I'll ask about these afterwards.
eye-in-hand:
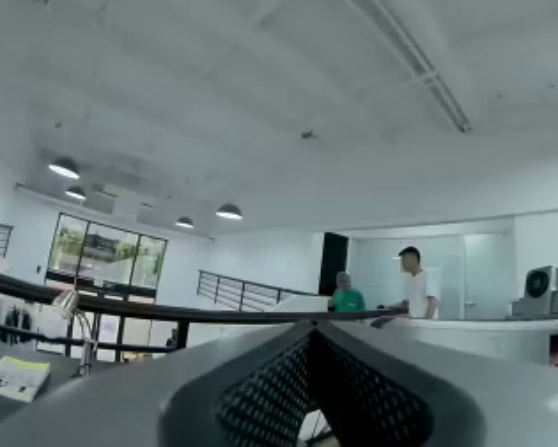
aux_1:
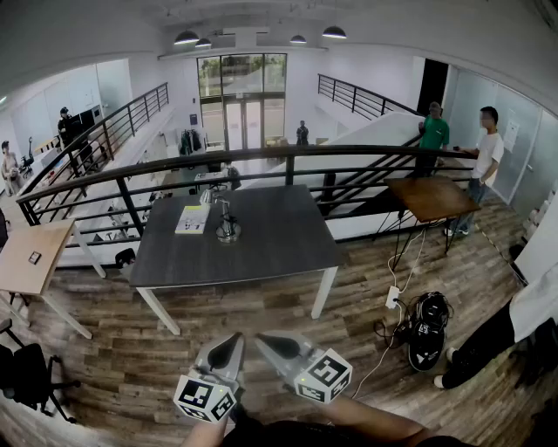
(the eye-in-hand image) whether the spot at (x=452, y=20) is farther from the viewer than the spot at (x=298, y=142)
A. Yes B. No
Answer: B.
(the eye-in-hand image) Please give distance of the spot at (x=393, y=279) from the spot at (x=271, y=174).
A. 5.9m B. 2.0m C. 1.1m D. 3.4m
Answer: D.
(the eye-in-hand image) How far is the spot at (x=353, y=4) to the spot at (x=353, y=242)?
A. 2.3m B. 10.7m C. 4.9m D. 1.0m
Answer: C.
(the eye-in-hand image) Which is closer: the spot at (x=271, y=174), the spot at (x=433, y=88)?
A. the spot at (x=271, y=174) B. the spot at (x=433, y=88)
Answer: B.
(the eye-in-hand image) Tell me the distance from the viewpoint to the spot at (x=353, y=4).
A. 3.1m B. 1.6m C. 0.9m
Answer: B.
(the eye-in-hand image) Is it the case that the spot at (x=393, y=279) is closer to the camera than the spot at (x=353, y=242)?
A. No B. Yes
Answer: B.
